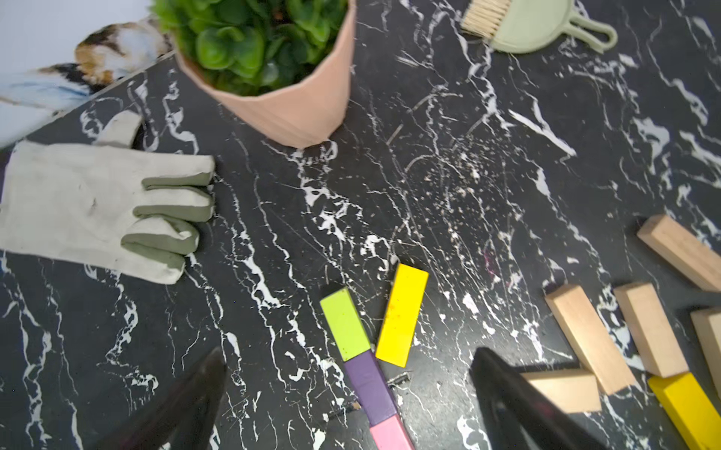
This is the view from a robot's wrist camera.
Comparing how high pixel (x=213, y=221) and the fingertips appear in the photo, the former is higher.
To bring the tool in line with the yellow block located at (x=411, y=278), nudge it right.
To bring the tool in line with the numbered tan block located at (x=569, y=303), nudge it right.
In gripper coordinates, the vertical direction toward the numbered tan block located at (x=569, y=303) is down.
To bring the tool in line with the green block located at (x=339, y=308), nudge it left.
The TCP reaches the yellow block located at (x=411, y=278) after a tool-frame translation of 5.9 cm right, 7.6 cm down and 13.9 cm forward.
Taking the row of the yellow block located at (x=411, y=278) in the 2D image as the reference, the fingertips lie below it.
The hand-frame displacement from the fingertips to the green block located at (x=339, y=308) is 1.4 cm left, 10.2 cm down and 12.9 cm forward.
